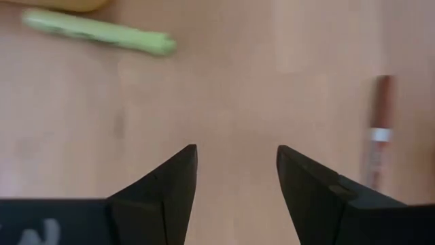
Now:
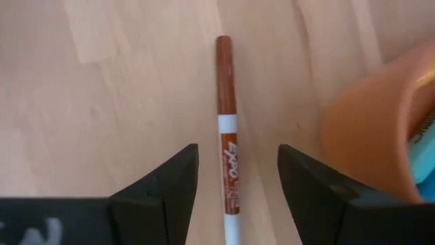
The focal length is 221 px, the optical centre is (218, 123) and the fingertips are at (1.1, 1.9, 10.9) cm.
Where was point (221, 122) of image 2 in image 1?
[378, 132]
